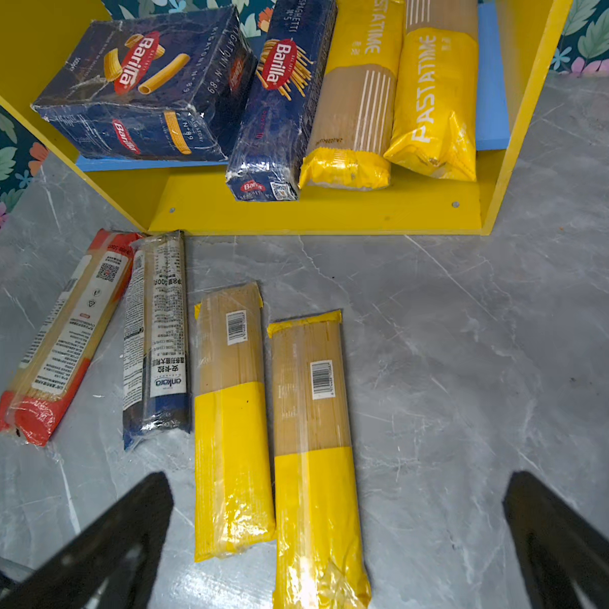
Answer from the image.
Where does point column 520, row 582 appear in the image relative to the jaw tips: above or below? Below
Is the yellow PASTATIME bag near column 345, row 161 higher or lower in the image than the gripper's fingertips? Higher
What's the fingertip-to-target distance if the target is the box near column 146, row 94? ~15.0 inches
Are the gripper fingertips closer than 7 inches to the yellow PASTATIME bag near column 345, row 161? No
